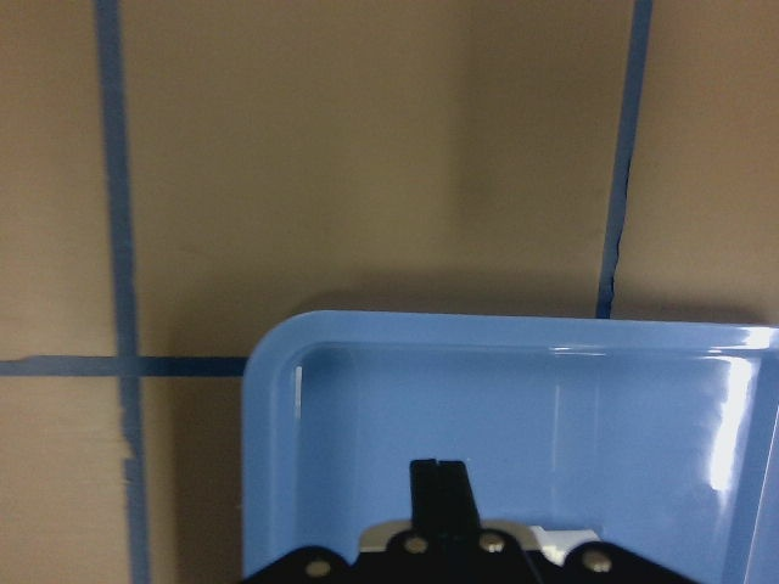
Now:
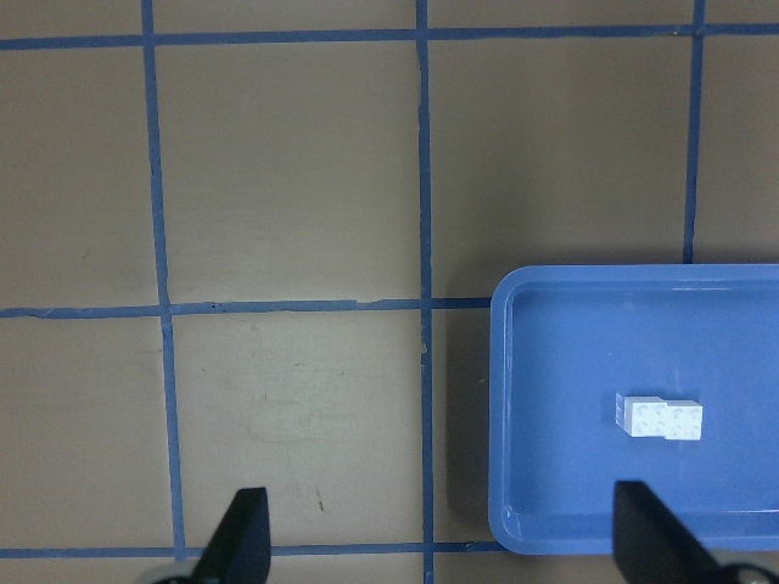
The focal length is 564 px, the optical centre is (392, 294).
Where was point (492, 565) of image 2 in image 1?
out of view
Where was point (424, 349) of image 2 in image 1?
[127, 452]
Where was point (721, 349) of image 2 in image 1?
[638, 448]
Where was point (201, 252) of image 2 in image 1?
out of view
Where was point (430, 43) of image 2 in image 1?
out of view
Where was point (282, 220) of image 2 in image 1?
out of view
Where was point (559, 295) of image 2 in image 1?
[384, 356]
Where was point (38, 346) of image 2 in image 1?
out of view
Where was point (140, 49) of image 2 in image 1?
out of view
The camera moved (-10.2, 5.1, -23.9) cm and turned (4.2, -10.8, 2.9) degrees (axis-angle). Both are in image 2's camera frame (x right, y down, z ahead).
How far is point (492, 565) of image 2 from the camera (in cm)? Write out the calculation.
In image 1: out of view, so can't triangulate
Depth by eye ≈ 54.9 cm
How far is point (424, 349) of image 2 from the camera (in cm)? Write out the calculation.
In image 1: (127, 452)
Lens distortion: small
With the camera's turn undone = (127, 452) rotated by (-4.2, 10.8, -2.9) degrees = (252, 496)
Parallax in x = 252 - 424 = -172 px
Pixels from centre = 252 - 392 = -140 px
Depth = (focal length * move right - pixels from centre * move ahead) / parallax = (564 * (-10.2) - (-140) * (-23.9)) / (-172) = (-5752.8 - 3346) / (-172) = -9098.8 / (-172) = 52.9 cm
